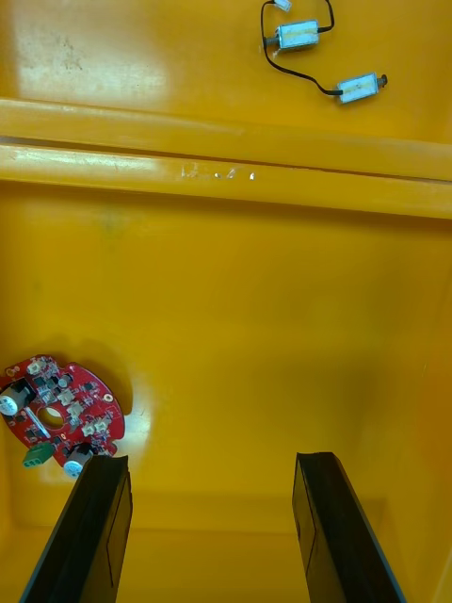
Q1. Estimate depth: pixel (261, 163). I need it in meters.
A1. About 0.158 meters

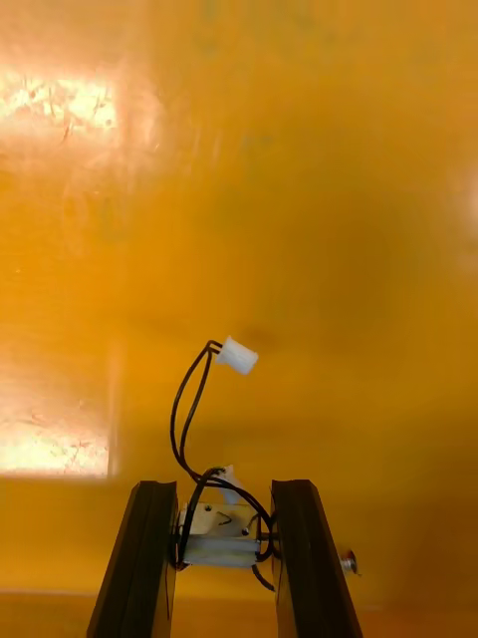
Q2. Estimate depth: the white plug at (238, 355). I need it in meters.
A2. About 0.104 meters

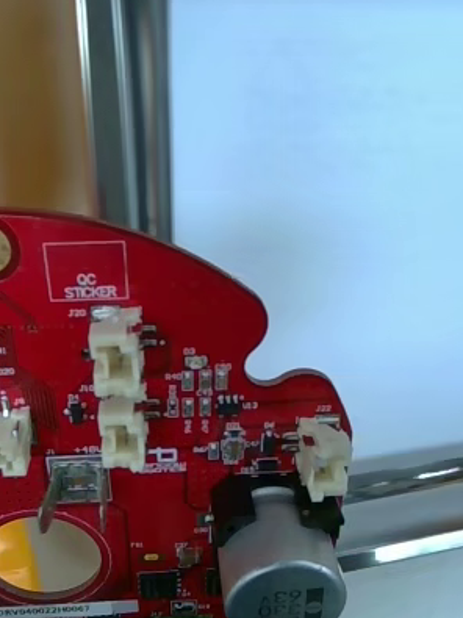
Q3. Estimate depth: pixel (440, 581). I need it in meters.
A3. About 0.323 meters

